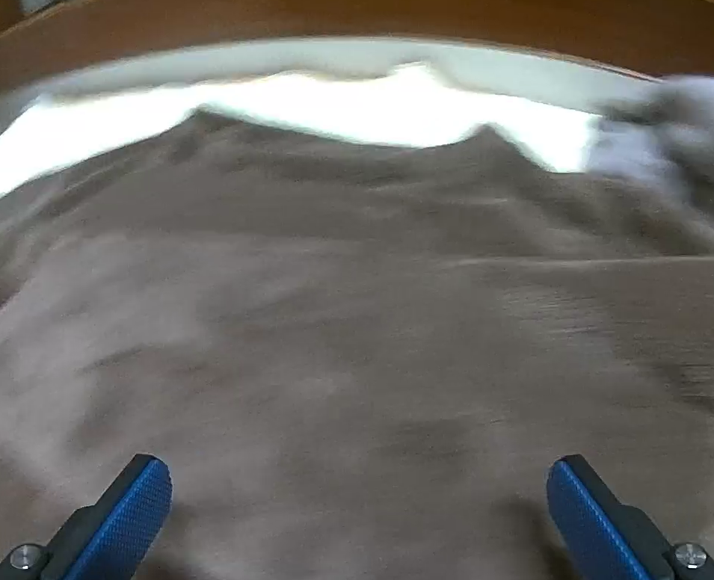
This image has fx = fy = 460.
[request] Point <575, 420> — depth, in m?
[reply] 0.130 m.
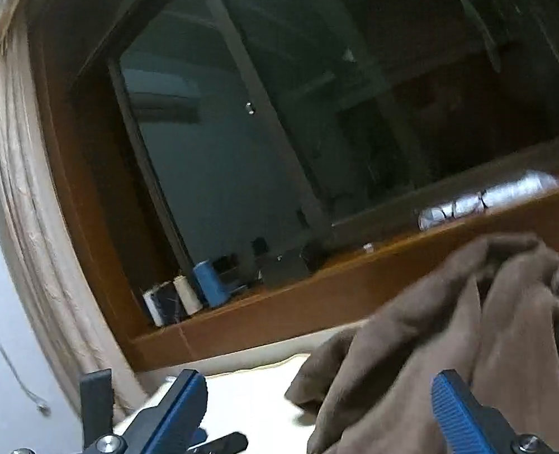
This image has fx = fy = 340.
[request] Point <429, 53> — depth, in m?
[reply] 0.491 m.
